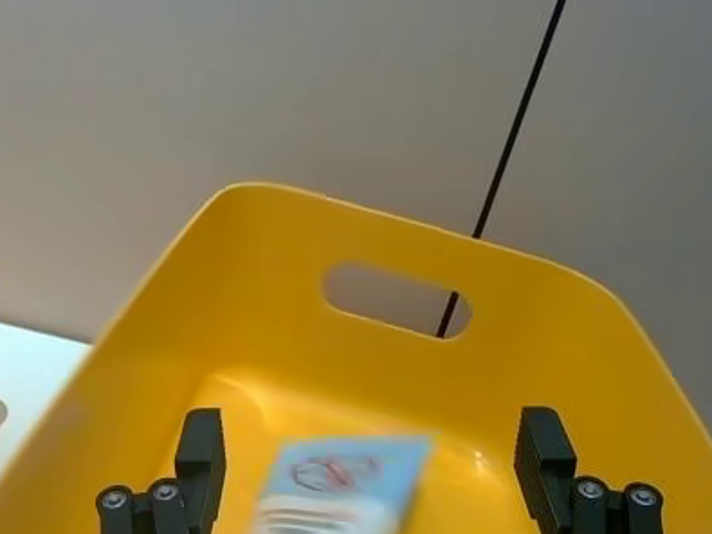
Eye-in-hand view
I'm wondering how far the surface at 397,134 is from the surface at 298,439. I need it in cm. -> 16.5 cm.
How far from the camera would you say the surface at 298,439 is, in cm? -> 36.8 cm.
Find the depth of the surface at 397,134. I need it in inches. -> 14.1 in.
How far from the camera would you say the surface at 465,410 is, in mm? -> 391 mm.
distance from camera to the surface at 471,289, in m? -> 0.367 m.
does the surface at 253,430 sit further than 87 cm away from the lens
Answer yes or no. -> No.
